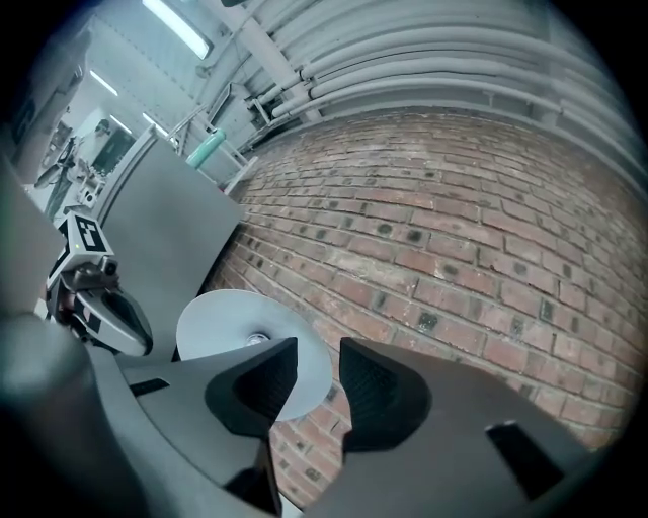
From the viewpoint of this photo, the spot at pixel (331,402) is twenty-six centimetres away.
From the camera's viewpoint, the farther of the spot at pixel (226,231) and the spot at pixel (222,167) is the spot at pixel (222,167).
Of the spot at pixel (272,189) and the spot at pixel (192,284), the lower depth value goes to the spot at pixel (192,284).
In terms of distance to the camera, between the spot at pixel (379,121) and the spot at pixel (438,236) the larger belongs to the spot at pixel (379,121).
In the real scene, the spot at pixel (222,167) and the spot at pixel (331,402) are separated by one hundred sixty-one centimetres, point to point.
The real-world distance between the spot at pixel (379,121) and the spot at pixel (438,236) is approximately seventy-eight centimetres.
